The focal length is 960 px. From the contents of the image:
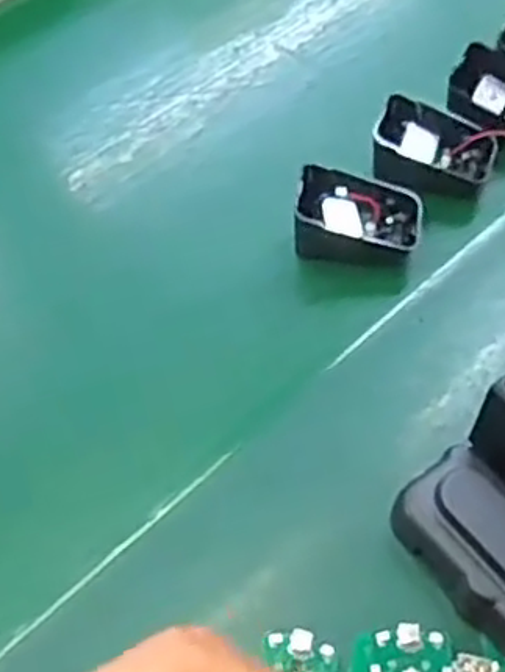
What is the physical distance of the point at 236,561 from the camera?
0.43m

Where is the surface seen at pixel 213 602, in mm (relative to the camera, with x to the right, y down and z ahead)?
(-16, 112, 417)

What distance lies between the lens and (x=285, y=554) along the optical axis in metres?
0.43

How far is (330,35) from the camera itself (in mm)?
642

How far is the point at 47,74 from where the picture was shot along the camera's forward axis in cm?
77.7

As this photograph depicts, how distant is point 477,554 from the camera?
39.2 cm

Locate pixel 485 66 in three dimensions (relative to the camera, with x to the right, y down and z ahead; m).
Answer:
(0.142, -0.164, 0.569)

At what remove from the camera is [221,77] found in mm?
630

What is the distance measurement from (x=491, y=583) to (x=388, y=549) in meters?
0.05

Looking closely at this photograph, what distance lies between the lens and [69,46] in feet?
2.57

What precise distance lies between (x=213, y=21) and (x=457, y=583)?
0.59 m

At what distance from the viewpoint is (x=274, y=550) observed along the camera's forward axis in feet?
1.42

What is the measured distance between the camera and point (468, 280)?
509mm

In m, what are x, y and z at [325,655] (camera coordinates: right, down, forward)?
(0.030, 0.128, 0.397)
